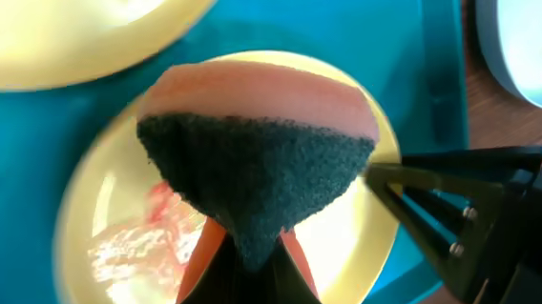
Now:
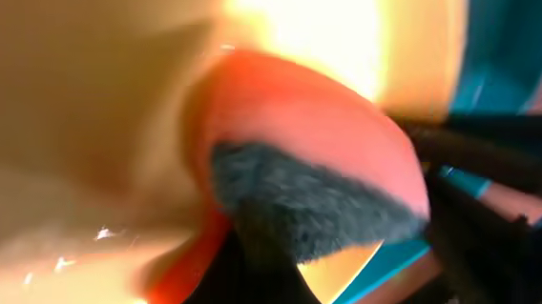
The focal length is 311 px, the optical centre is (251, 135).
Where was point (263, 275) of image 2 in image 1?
on the gripper
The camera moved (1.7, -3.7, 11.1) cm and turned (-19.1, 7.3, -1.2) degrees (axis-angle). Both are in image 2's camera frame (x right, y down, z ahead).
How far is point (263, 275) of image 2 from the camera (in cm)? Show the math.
Match in image 1: it moves with the camera, so can't triangulate
Depth ≈ 6.6 cm
